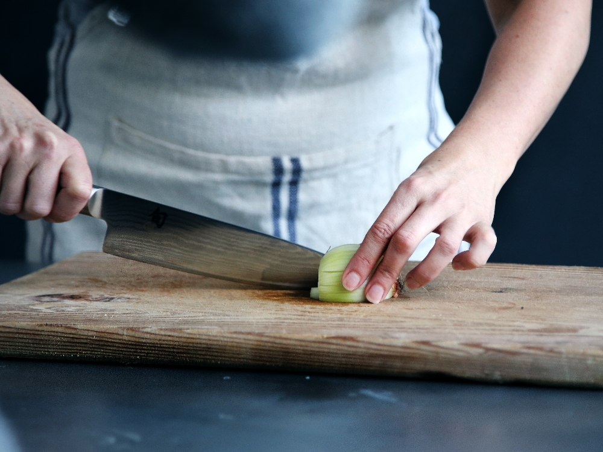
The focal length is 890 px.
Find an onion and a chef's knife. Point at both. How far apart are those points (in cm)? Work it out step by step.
Onion: pixel (335, 275), depth ≈ 66.8 cm
Chef's knife: pixel (200, 243), depth ≈ 70.7 cm
Offset across the image ≈ 10.8 cm
Depth offset = 70.7 - 66.8 = 3.9 cm
Total distance = sqrt(offset across the image^2 + depth offset^2) = sqrt(10.8^2 + 3.9^2) = 11.5 cm
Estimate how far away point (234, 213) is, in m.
0.833
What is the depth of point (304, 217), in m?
0.842
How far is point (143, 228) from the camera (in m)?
0.701
